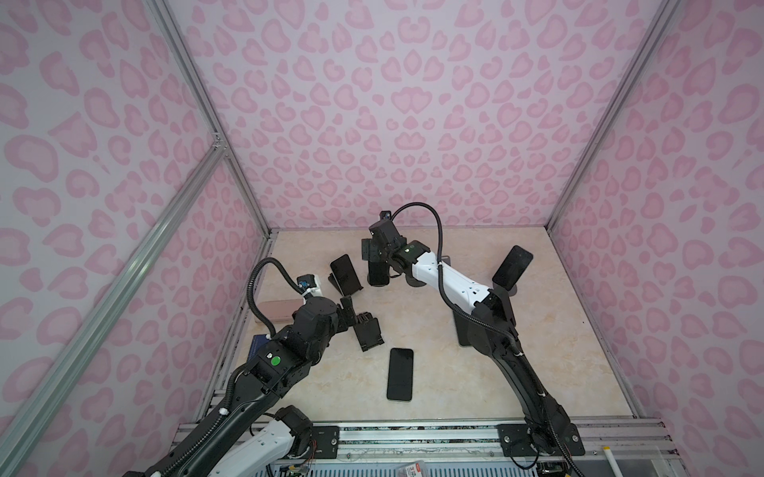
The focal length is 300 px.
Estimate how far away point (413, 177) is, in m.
1.083
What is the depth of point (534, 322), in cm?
96.3
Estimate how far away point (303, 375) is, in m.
0.519
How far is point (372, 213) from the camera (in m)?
1.206
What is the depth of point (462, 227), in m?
1.247
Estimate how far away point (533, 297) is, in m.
1.046
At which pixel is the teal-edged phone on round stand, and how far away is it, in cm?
(400, 374), 84.9 cm
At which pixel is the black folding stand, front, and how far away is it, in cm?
(367, 339), 89.5 cm
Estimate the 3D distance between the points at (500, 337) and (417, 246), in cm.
27.5
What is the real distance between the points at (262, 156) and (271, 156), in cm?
3.2
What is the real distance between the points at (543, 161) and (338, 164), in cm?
71.9
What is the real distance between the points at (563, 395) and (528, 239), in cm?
60.4
